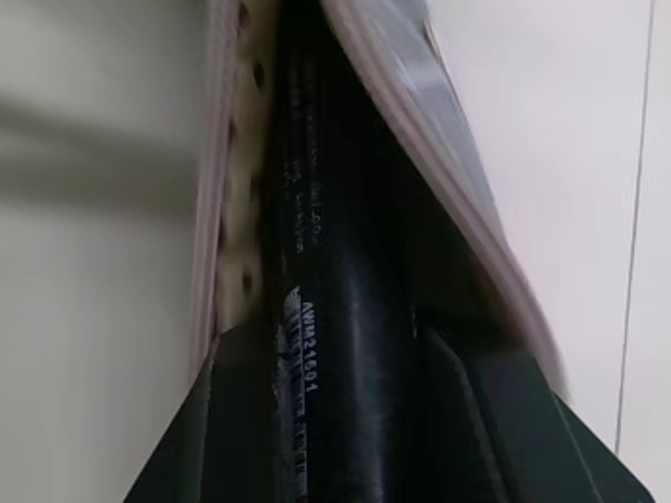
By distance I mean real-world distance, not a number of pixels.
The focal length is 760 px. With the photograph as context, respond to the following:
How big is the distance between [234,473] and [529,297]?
4.0 cm

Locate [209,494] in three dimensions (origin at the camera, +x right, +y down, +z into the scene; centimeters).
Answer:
(-1.1, 2.1, 6.4)

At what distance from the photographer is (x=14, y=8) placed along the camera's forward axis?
0.12 m

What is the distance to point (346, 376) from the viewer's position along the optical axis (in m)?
0.09

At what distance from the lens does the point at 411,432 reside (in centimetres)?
8.5

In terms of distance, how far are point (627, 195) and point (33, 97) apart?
0.26 metres

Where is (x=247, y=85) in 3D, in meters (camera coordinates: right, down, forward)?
(-0.012, -0.022, 0.100)

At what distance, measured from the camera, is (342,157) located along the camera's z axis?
0.10 m

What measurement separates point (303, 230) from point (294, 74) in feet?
0.07

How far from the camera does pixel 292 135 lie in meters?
0.10

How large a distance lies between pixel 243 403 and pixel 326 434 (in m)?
0.01

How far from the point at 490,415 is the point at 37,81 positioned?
0.09 meters

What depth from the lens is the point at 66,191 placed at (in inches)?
4.94

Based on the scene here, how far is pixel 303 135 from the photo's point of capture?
10.0cm

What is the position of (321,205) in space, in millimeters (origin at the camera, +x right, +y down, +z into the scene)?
(-2, -6, 96)

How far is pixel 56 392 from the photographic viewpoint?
0.12 m

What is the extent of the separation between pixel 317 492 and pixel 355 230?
0.03 meters

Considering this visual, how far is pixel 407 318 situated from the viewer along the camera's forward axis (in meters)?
0.09
